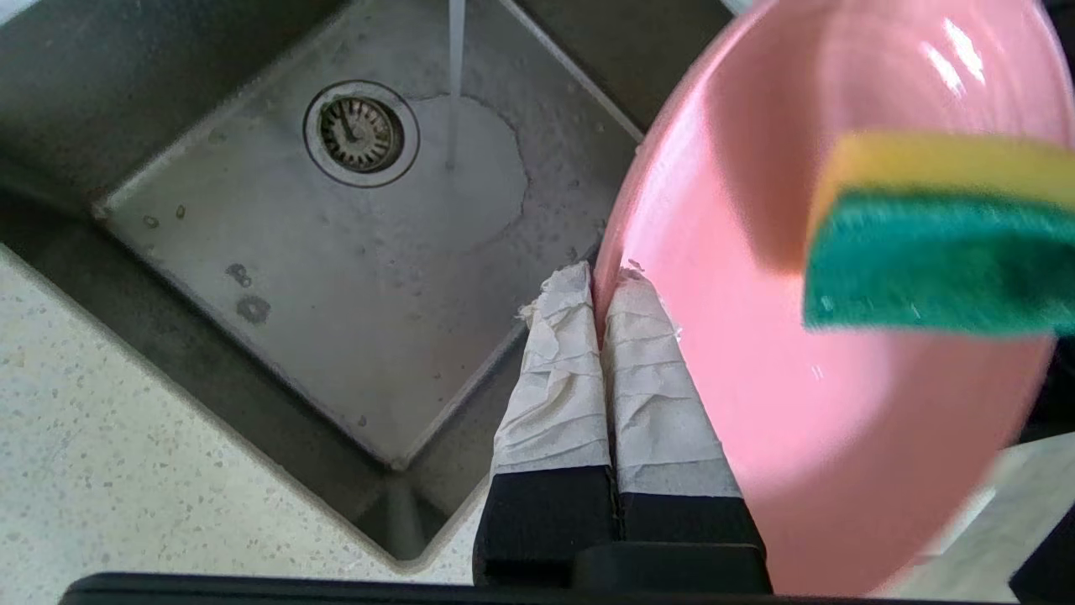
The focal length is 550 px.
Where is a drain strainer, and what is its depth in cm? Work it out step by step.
Location: (359, 128)
Opposite edges: (304, 134), (417, 134)
Span in pixels = 417 − 304 = 113 px
Physical span ≈ 11.6 cm
Depth = focal length × physical span ÷ span in pixels = 550 × 11.6 ÷ 113 = 56.5 cm
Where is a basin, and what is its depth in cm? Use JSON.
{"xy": [312, 271], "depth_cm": 55.3}
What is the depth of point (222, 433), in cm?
31.7
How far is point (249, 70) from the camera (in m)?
0.541
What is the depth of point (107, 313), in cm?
33.4
